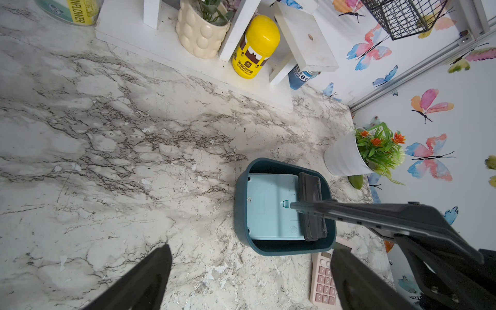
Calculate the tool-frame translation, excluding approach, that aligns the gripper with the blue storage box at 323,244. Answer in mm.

It's 156 mm to the right and 235 mm down in the gripper's frame.

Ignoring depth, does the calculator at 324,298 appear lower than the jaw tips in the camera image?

Yes.

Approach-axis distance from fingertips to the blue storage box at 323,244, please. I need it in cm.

It's 19.1 cm.

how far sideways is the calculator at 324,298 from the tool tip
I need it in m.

0.163 m to the right.

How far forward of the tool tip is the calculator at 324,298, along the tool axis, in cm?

About 14.7 cm along the axis.

